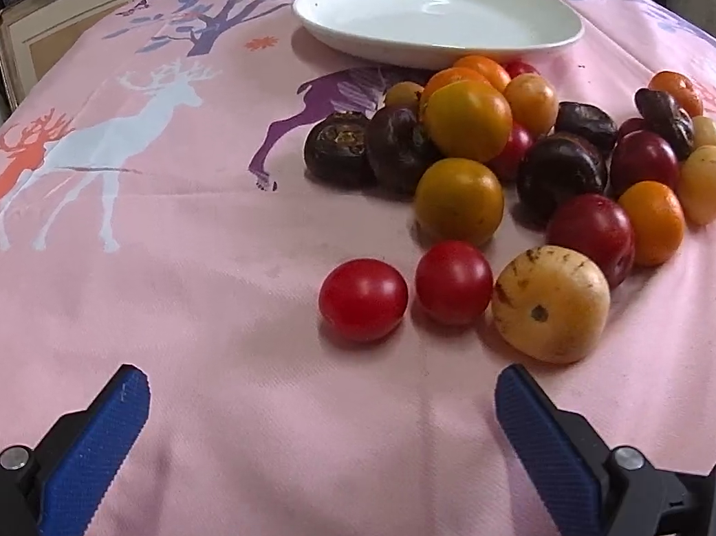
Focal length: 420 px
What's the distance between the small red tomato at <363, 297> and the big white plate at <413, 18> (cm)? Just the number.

33.0

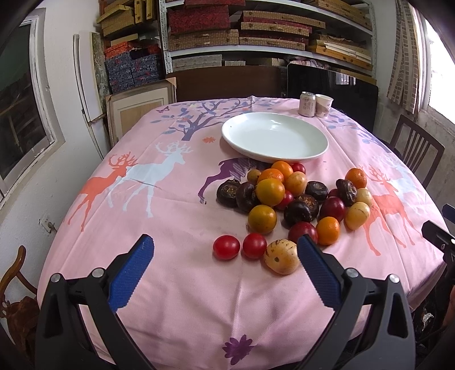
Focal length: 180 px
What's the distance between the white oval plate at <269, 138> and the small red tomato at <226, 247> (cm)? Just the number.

31.9

